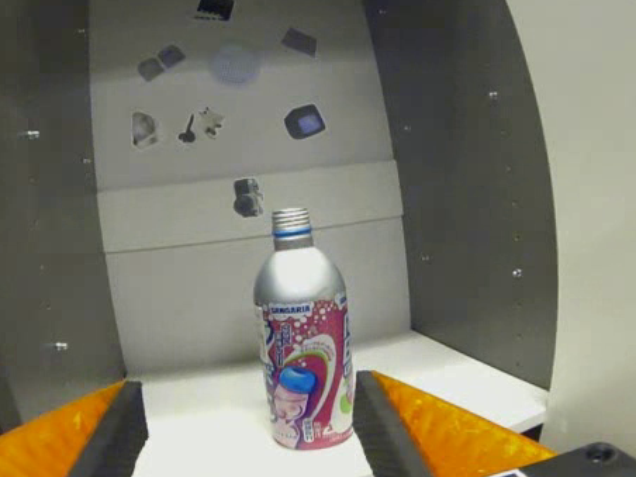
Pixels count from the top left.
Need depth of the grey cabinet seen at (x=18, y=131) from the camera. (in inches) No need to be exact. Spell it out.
nine inches

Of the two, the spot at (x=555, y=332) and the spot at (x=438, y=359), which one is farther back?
the spot at (x=438, y=359)

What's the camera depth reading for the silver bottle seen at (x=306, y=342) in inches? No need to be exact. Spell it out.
eleven inches

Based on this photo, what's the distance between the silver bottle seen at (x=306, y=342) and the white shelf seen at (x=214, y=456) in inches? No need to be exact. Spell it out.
five inches

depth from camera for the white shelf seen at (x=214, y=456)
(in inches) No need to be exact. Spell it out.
twelve inches

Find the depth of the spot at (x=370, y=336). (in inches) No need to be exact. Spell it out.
twenty-two inches

